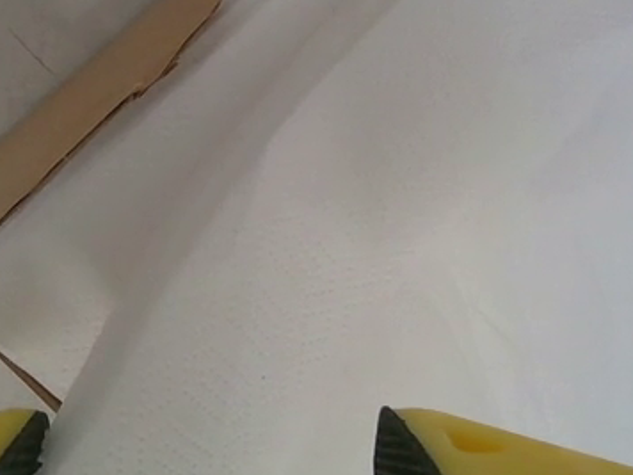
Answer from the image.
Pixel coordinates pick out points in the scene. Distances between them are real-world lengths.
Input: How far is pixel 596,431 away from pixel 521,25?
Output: 87 mm.
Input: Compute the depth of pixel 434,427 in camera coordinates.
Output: 85 mm.
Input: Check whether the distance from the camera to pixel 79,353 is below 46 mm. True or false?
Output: False.
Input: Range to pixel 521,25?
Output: 116 mm.
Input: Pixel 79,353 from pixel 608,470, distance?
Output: 69 mm.
